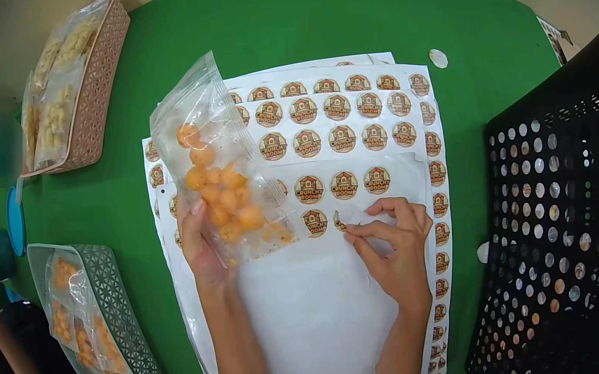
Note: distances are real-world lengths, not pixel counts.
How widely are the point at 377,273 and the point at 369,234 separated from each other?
4.1 cm

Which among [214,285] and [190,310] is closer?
[214,285]

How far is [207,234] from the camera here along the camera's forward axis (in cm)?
19.9

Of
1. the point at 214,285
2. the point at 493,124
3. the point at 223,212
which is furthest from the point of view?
the point at 493,124

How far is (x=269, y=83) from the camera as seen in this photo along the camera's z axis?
26.2 centimetres

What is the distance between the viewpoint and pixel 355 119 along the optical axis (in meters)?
0.260

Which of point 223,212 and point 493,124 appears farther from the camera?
point 493,124

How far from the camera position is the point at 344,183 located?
0.849 ft

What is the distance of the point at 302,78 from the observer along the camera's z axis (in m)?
0.261

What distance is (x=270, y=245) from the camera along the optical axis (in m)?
0.183

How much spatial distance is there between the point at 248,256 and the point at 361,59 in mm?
262

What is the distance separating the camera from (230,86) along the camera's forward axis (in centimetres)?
26.4

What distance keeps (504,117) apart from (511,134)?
0.035 meters

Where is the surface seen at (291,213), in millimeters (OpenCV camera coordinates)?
(-9, 30, 261)

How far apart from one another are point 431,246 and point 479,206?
9.9 centimetres

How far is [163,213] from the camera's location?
0.255m

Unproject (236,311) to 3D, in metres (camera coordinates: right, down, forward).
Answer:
(-0.069, 0.136, 0.225)

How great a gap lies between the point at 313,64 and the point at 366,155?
0.129 m

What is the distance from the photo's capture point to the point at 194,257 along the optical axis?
17.8 centimetres

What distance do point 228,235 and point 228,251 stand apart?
1.9cm

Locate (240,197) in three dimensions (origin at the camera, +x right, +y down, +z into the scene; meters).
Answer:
(-0.043, 0.008, 0.172)

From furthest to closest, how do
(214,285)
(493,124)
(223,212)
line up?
1. (493,124)
2. (214,285)
3. (223,212)
